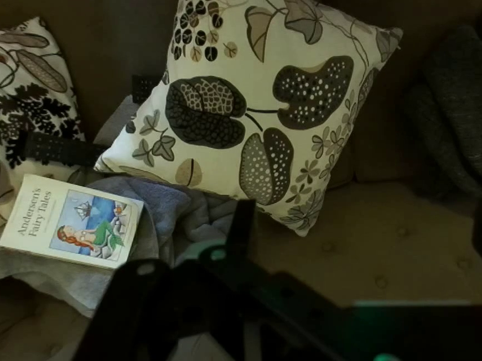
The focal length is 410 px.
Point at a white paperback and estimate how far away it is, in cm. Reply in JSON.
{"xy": [73, 221], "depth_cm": 70.3}
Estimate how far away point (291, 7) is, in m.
0.620
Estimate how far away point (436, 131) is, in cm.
77.1
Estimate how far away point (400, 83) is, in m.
0.839
